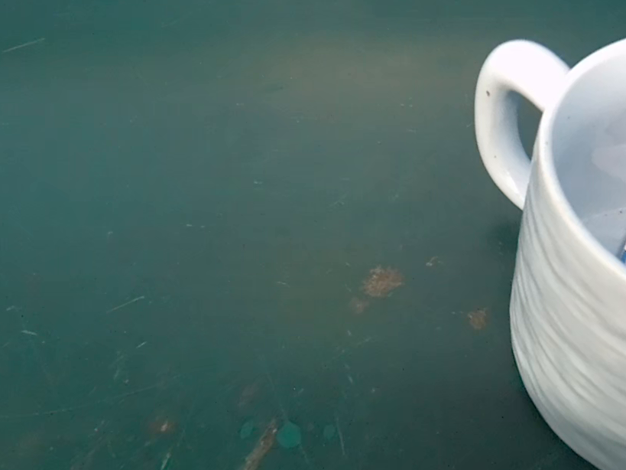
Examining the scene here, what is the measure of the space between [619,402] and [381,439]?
3.24 inches

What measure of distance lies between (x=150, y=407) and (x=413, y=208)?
118mm

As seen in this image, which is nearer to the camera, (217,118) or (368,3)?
(217,118)

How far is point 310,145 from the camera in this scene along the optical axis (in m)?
0.264

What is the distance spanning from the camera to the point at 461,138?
239 millimetres

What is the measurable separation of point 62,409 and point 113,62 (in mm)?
205

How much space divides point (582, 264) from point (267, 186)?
0.574 ft

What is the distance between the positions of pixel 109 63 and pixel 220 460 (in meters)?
0.247

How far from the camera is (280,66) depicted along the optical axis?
1.016ft

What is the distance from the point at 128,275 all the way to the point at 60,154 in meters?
0.095

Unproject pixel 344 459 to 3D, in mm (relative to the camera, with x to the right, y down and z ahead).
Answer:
(12, 67, 173)

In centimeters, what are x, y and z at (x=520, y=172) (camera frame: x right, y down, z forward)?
(7.6, -2.2, 17.7)

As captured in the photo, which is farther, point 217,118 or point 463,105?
point 217,118

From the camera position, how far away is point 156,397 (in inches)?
8.21

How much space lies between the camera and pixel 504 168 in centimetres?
17.8

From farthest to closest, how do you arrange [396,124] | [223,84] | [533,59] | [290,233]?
[223,84]
[396,124]
[290,233]
[533,59]

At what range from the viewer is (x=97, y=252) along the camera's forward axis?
25.9cm

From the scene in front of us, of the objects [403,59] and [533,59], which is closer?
[533,59]

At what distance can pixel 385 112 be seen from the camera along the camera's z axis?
0.264 m

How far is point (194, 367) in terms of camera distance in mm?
210

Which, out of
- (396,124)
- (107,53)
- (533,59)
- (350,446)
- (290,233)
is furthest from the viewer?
(107,53)

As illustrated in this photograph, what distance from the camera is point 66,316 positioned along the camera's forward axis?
24.2 centimetres

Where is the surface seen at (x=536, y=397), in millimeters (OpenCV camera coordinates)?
(68, 47, 148)
